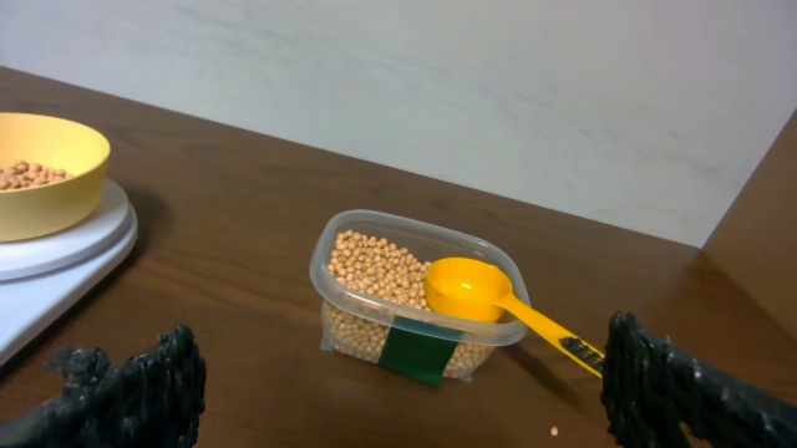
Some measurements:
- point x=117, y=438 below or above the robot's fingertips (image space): below
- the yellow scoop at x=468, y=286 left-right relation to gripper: right
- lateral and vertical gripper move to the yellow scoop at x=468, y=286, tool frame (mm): 57 right; 107 down
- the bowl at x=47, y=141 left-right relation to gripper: left
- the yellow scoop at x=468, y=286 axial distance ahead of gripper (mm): 196
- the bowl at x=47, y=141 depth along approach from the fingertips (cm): 23.9
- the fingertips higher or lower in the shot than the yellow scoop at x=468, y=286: lower
